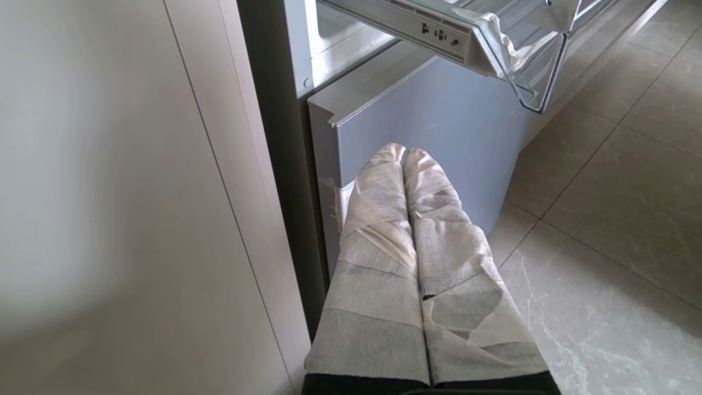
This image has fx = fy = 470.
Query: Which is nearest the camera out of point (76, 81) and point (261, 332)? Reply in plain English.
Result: Point (76, 81) sits closer.
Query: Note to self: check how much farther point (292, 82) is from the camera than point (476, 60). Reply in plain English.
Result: Around 8.3 cm deeper.
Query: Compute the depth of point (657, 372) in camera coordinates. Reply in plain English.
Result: I'd say 111.4 cm.
